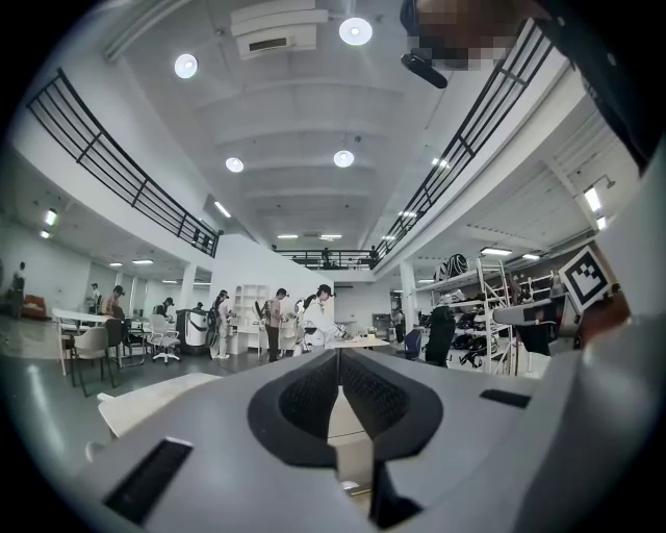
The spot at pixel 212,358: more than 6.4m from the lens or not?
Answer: No.
